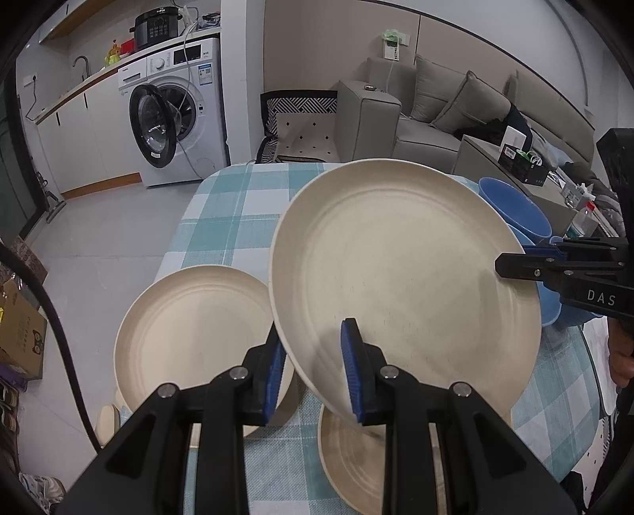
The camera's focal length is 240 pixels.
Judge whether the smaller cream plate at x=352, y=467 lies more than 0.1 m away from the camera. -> Yes
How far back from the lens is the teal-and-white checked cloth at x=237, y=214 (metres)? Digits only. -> 0.374
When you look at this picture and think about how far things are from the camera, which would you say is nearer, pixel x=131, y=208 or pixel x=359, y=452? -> pixel x=359, y=452
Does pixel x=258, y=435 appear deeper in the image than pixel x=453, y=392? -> Yes
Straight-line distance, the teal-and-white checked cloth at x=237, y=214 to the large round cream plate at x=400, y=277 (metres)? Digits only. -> 0.298
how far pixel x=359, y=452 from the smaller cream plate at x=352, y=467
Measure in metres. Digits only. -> 0.016
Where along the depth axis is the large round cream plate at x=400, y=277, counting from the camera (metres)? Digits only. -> 0.155
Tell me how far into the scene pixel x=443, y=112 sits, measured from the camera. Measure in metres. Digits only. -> 1.090
